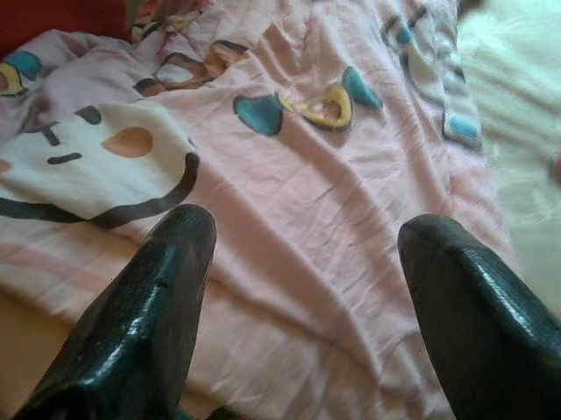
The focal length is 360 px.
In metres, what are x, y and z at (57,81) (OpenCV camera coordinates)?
(-0.209, -0.120, 0.328)

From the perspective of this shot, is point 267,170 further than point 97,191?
Yes

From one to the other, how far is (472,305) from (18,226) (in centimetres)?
19.6

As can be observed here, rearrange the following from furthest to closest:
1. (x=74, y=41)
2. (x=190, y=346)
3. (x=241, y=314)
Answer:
(x=74, y=41) > (x=241, y=314) > (x=190, y=346)

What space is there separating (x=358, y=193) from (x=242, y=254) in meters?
0.107

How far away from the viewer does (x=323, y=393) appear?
0.204m

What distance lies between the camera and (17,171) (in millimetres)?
187

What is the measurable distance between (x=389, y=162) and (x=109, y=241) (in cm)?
22.2

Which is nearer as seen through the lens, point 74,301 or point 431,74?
point 74,301

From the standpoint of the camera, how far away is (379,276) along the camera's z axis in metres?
0.238

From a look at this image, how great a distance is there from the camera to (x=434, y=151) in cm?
31.9

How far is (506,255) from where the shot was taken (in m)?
0.262

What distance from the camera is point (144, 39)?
537mm

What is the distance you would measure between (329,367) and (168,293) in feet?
0.558

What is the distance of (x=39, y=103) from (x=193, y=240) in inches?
11.57

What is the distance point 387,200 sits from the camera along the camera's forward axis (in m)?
0.274

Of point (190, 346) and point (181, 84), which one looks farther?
point (181, 84)

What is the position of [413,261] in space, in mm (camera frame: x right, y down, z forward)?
(35, 14, 93)

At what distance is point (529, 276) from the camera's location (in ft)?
0.861

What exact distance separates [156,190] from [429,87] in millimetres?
298

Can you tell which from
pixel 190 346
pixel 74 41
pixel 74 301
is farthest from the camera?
pixel 74 41

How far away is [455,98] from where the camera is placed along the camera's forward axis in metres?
0.369

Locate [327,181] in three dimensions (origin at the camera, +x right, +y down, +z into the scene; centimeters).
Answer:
(3.5, -2.2, 26.8)
